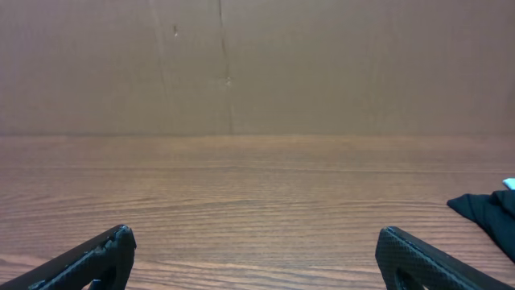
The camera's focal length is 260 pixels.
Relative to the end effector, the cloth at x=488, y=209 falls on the right.
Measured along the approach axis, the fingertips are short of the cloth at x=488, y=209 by 20.2 centimetres.
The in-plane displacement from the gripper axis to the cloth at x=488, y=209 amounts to 30.3 centimetres right and 14.7 centimetres down.
